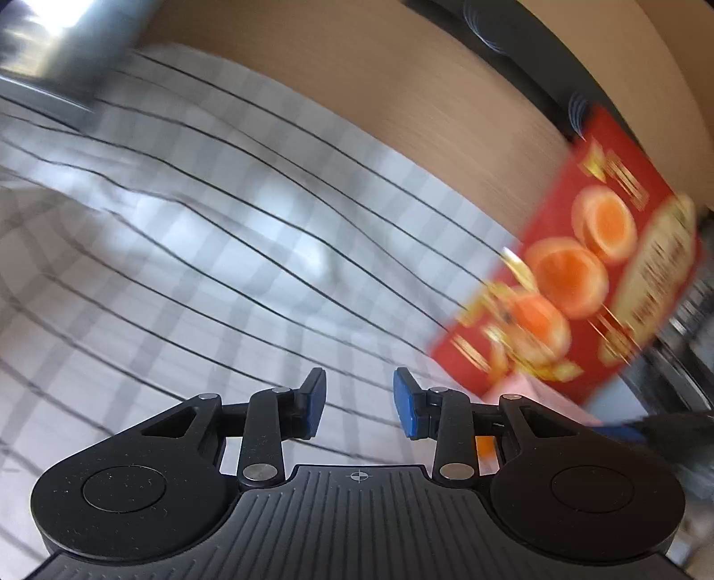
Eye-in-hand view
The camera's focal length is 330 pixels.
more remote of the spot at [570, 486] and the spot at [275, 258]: the spot at [275, 258]
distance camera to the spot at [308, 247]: 272 mm
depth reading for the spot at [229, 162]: 250 mm
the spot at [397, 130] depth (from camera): 302 mm
